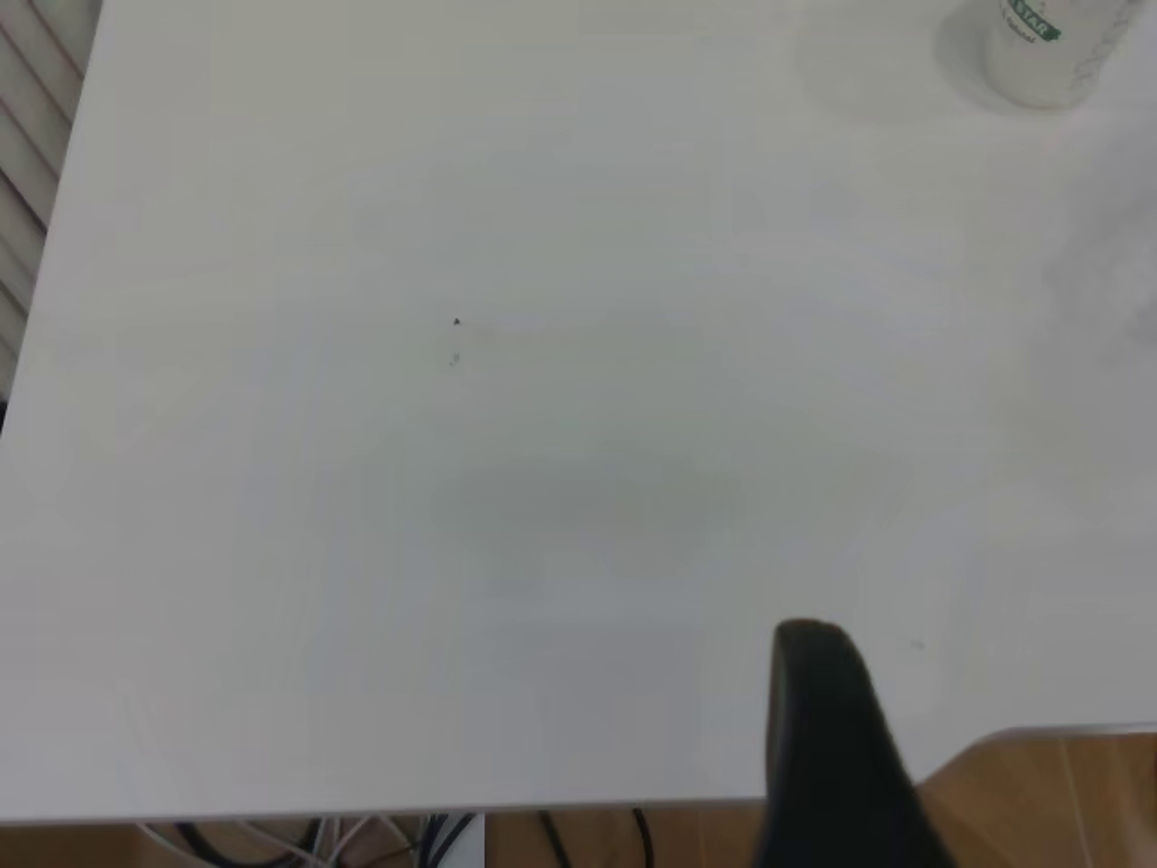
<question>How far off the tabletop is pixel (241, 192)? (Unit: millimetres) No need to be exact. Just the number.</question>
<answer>0</answer>
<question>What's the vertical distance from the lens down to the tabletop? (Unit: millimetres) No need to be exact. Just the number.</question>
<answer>478</answer>
